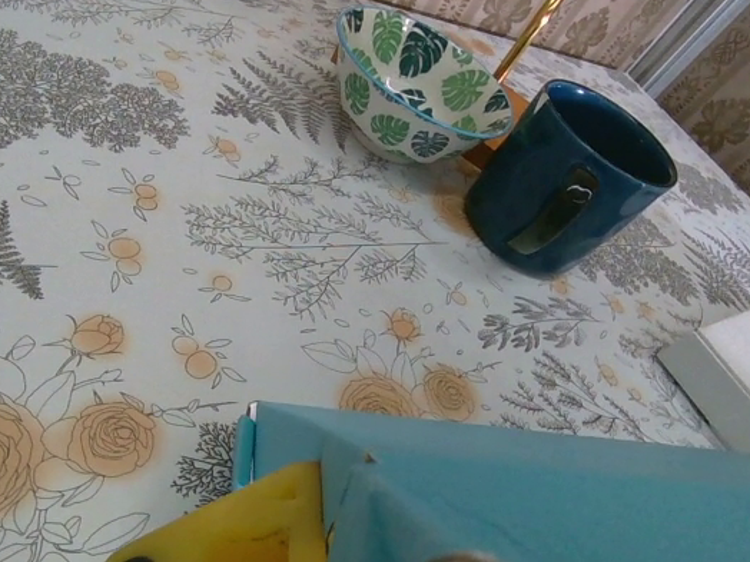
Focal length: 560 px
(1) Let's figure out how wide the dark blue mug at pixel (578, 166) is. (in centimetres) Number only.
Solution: 8.1
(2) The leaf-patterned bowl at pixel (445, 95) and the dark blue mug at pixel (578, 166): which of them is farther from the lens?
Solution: leaf-patterned bowl
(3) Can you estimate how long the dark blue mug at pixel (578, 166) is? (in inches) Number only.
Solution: 4.5
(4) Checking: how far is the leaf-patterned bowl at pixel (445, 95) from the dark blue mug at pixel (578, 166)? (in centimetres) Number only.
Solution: 13.2
